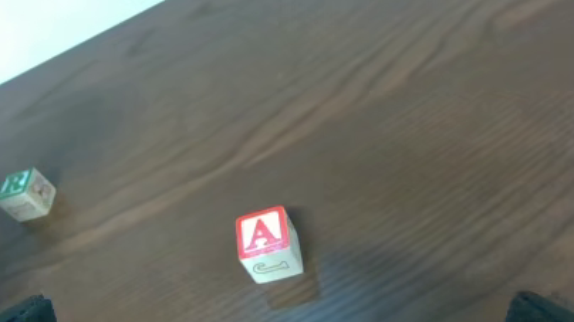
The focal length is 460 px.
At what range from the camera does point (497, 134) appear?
0.973 ft

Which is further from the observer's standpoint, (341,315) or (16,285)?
(16,285)

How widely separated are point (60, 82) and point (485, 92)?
17.56 inches

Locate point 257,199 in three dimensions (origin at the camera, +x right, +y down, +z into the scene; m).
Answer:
(-0.020, 0.026, 0.318)

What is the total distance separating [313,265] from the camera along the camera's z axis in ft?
0.890

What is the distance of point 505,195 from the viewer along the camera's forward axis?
266 millimetres

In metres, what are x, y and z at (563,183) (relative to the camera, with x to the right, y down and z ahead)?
(0.155, 0.013, 0.261)

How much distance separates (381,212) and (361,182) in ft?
0.090

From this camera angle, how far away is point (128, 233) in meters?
0.332

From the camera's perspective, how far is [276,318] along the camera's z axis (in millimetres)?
256

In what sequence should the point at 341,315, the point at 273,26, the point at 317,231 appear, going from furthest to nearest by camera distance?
the point at 273,26 > the point at 317,231 > the point at 341,315

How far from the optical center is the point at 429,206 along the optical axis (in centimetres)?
27.6

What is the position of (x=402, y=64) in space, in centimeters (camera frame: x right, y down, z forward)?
(9.2, -7.6, 36.8)

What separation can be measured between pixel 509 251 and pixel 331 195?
4.27 inches

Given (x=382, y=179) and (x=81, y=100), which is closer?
(x=382, y=179)

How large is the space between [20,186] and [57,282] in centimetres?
9.0

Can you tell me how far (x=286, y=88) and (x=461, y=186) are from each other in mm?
171

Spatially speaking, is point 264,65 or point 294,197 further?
point 264,65

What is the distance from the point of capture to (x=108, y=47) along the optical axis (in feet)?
1.779

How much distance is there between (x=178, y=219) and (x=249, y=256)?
94 mm

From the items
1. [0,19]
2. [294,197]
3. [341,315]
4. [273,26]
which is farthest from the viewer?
[0,19]

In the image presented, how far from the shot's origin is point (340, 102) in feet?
1.177

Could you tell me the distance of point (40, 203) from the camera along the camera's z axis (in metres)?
0.368
